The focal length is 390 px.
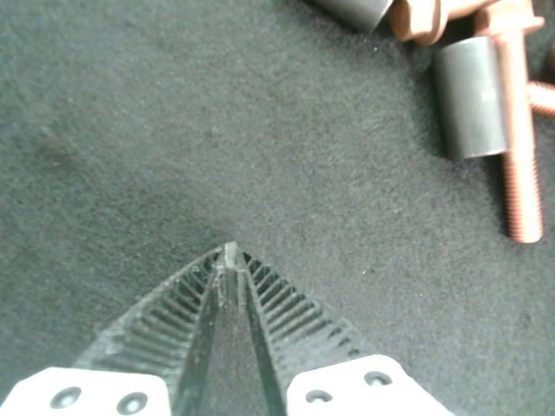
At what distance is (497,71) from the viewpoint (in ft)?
0.378

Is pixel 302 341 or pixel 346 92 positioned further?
pixel 346 92

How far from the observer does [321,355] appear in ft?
0.280

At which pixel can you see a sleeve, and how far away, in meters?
(473, 99), 0.115 meters

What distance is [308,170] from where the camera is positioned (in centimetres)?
12.8

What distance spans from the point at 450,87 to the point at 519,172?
0.109ft

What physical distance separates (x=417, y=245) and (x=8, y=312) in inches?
5.36

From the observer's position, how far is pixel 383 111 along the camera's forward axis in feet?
0.418

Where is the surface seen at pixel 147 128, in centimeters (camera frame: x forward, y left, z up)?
(12.7, 4.2, 2.5)

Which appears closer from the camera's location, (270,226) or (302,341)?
(302,341)

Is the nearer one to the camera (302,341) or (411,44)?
(302,341)

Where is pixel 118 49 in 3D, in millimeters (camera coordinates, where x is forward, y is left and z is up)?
(126, 51, 50)

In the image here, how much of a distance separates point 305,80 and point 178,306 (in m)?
0.079

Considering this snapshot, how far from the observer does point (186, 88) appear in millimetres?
127

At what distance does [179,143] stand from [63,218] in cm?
4.5

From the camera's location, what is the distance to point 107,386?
0.073m

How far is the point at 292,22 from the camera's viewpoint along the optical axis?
4.97 inches

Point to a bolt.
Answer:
(519,147)

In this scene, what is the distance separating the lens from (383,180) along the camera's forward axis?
128 mm
